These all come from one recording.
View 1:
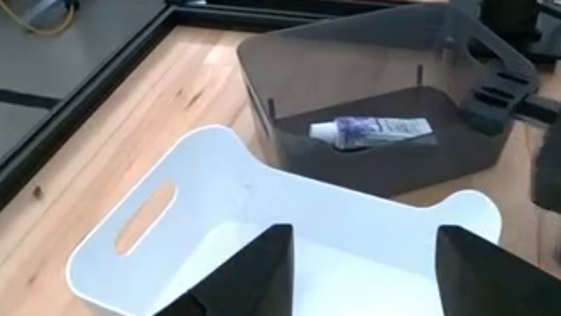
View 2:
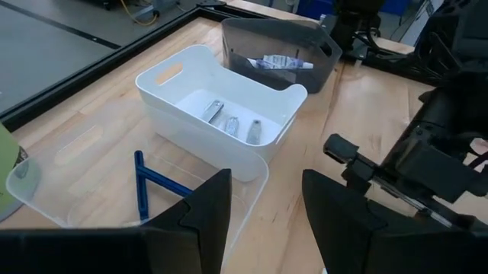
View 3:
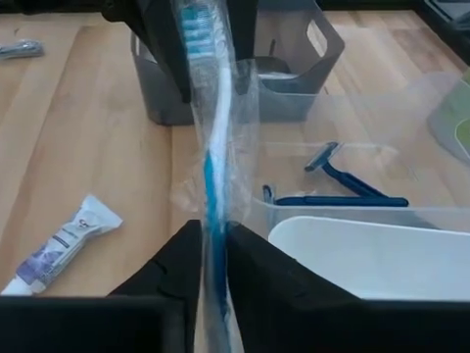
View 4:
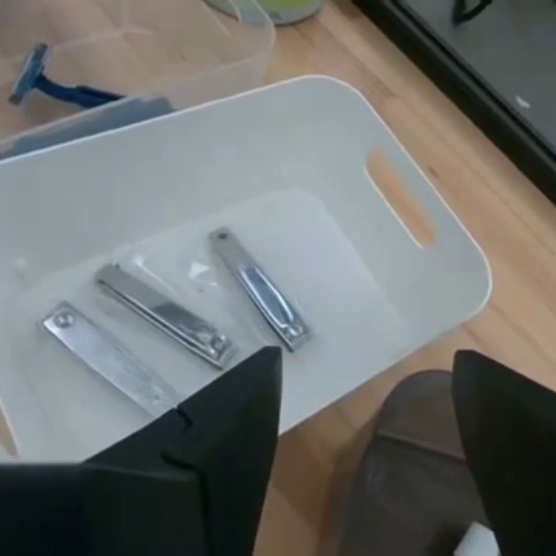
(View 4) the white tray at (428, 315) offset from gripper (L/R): 35 mm right.
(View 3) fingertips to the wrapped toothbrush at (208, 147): 29 mm.
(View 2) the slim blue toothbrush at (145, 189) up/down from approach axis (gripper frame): 95 mm down.
